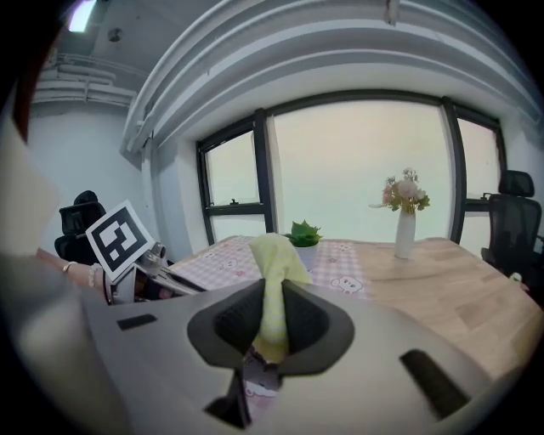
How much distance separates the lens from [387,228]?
2.678ft

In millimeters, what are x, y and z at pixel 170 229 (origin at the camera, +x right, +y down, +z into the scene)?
(-1465, 183, 1527)

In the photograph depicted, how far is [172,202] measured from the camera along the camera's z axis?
53.61 inches

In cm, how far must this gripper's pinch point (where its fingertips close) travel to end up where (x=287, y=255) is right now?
2.7

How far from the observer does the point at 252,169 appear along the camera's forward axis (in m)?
1.207

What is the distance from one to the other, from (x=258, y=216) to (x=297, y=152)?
2.230 feet

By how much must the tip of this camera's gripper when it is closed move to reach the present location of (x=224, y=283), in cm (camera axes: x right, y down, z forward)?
(-15.7, 16.9, 28.0)

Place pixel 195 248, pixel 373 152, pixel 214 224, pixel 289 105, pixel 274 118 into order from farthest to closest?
pixel 214 224, pixel 195 248, pixel 274 118, pixel 289 105, pixel 373 152

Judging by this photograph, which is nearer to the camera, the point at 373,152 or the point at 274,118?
the point at 373,152

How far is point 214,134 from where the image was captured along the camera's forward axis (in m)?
1.255

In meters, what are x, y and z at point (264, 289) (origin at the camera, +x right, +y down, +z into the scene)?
(-0.008, 0.060, 0.098)

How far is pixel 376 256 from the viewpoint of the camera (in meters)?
0.429

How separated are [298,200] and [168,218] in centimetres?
172.9

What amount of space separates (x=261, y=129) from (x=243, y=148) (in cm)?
28.7

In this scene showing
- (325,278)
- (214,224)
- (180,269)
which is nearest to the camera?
(325,278)

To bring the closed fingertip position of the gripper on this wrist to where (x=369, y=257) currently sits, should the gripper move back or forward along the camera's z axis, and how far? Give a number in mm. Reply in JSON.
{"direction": "forward", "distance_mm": 327}

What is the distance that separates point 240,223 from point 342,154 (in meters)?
1.165

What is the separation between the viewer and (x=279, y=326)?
3.59 inches

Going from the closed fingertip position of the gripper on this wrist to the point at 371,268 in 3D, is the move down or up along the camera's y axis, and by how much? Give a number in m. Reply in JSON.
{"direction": "down", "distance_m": 0.127}

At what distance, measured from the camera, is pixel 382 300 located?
9.15 inches

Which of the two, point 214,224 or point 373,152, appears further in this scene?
point 214,224

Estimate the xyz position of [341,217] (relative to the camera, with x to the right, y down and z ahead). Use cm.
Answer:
(54.2, 0.8, 96.8)

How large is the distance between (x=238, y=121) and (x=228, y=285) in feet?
4.622

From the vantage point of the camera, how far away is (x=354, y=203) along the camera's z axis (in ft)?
2.961

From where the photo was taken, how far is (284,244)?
0.115 m

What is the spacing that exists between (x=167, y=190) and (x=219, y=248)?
139.2 centimetres
